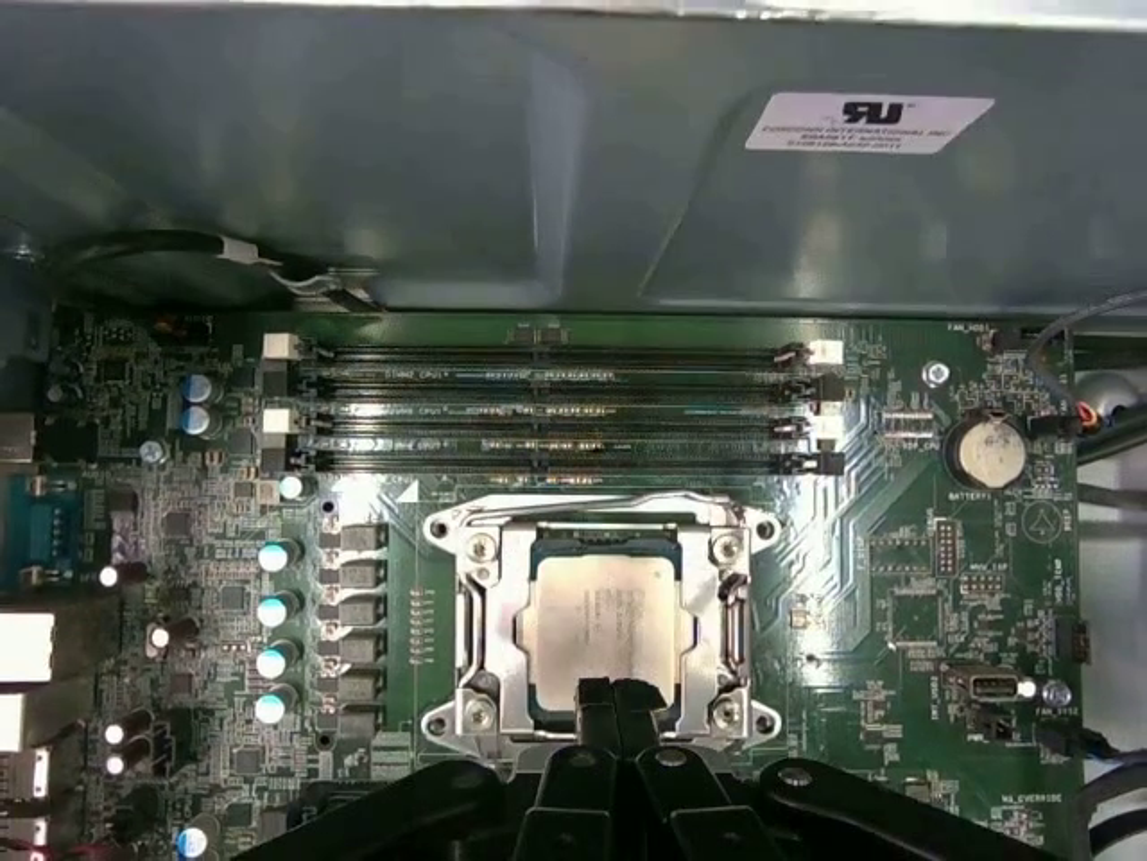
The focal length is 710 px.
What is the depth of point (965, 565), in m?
0.210
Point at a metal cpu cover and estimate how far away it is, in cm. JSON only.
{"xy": [579, 587], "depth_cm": 19.7}
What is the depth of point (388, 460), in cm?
20.4
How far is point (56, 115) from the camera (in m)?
0.105
